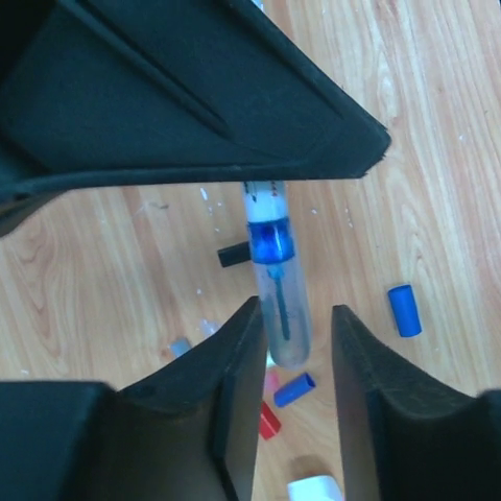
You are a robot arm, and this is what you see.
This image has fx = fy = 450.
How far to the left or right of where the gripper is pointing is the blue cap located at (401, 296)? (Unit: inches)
right 2.5 inches

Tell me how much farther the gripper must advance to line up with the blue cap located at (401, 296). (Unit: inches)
3.3 inches

